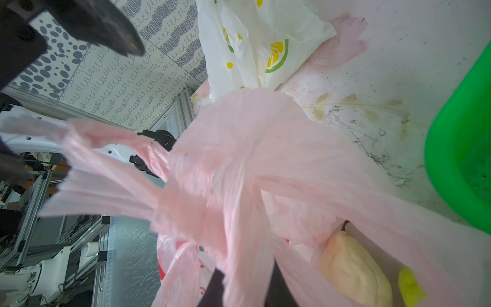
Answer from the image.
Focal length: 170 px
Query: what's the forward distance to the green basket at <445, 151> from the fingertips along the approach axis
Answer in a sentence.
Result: Counting only the direction the gripper points, the green basket at <445, 151> is ahead of the jaw tips by 2.5 in.
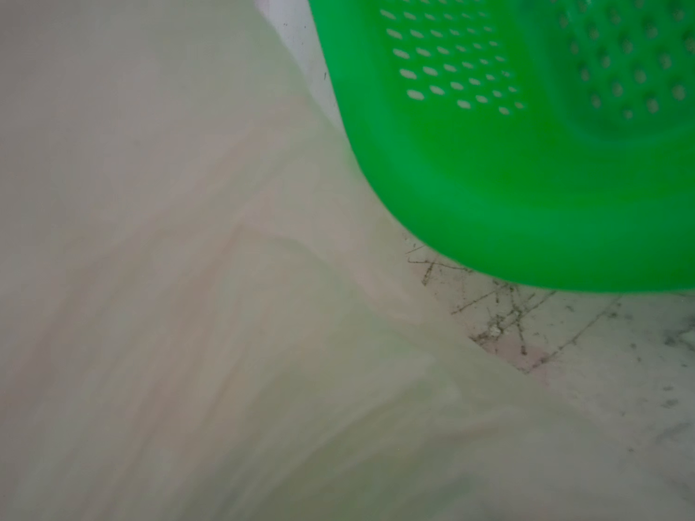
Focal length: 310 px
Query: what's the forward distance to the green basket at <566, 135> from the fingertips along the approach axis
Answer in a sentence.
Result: Counting only the direction the gripper points, the green basket at <566, 135> is ahead of the jaw tips by 3.0 in.
